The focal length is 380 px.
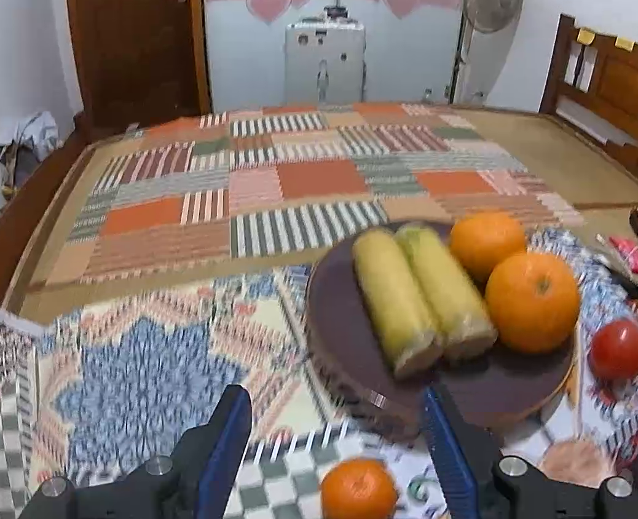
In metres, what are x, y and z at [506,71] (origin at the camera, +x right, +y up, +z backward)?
(0.988, 1.049, -1.690)

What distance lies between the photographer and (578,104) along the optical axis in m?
1.241

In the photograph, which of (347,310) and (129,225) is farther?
(129,225)

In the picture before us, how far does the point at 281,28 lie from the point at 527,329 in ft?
6.670

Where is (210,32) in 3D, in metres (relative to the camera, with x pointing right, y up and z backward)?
(-0.579, 1.207, -1.677)

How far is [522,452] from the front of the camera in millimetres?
179

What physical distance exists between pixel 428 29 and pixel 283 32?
2.726 ft

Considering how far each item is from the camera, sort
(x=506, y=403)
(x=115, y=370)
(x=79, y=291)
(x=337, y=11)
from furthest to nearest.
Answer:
(x=337, y=11), (x=79, y=291), (x=115, y=370), (x=506, y=403)

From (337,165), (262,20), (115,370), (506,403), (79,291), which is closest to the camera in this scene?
(506,403)

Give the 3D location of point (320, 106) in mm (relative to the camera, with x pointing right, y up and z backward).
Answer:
(1, 532, -1239)

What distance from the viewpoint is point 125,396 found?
21.9 cm

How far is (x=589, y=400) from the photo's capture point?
0.203m

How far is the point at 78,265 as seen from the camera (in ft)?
2.010

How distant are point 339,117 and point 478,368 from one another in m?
1.065

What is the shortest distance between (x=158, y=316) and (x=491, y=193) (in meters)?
0.769

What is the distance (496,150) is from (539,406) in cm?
101.3

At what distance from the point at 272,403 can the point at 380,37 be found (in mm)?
2154

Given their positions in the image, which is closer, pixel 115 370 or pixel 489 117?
pixel 115 370

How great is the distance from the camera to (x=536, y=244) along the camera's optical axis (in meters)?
0.343

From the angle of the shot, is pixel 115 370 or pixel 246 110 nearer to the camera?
pixel 115 370

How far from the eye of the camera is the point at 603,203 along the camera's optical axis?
827mm

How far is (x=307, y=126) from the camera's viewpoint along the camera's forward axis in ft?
3.561

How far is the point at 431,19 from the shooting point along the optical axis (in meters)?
1.815
